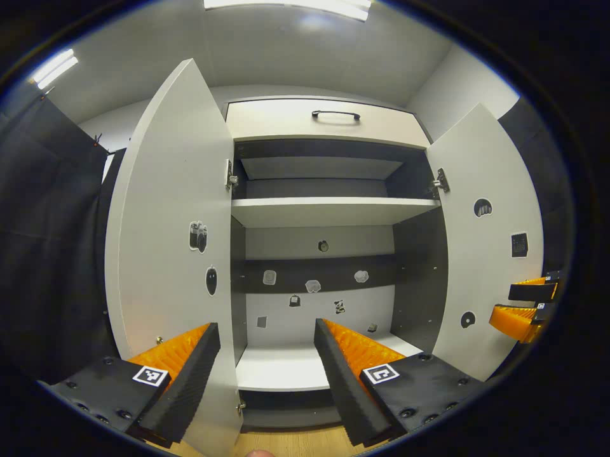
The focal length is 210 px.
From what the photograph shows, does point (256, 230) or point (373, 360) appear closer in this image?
point (373, 360)

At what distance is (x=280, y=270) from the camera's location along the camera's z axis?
0.596m

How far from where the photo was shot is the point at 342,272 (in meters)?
0.613

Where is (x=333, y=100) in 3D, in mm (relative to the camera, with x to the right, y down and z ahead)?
(96, -382, 439)

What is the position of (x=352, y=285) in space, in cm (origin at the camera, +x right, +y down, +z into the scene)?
(15.8, 20.1, 61.2)

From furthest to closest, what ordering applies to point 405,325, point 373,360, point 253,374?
point 405,325 → point 253,374 → point 373,360

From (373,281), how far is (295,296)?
0.840ft

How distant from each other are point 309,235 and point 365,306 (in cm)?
33.1

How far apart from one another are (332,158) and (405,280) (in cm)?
45.7

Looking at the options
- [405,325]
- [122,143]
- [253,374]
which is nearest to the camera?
[253,374]

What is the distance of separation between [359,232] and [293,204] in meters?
0.321

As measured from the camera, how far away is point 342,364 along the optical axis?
0.083 m

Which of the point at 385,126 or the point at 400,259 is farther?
the point at 400,259

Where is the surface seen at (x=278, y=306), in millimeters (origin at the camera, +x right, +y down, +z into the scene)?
(-73, 275, 586)

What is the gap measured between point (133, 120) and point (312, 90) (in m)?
1.250

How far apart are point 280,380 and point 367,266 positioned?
0.449m

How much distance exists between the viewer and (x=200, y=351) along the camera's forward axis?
0.087 meters

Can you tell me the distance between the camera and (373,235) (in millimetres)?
636

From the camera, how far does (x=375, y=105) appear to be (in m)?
0.452

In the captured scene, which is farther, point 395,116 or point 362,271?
point 362,271

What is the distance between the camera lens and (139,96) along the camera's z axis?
777 millimetres

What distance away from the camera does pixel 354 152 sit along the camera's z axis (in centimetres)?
47.8

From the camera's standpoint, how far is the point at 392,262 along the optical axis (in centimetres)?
63.0
